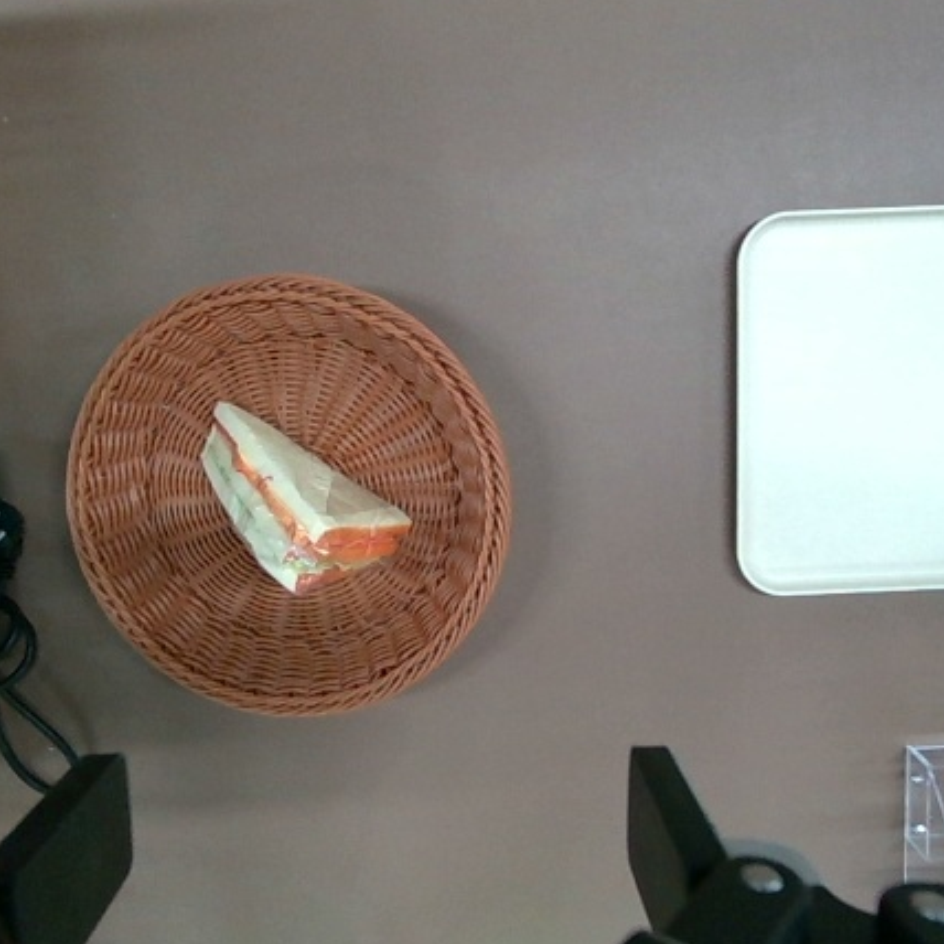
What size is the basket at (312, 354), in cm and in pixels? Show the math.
Real size: about 28.7 cm
Edges: (69, 495), (508, 495)
Size in pixels = 508 - 69 = 439 px
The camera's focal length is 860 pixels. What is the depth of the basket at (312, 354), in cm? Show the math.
Distance from the camera = focal length * real size / size in pixels = 860 * 28.7 / 439 = 56.2 cm
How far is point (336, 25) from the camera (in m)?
0.562
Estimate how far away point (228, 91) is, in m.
0.570
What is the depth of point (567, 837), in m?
0.655
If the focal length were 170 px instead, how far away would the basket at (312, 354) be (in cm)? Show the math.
Distance from the camera = focal length * real size / size in pixels = 170 * 28.7 / 439 = 11.1 cm
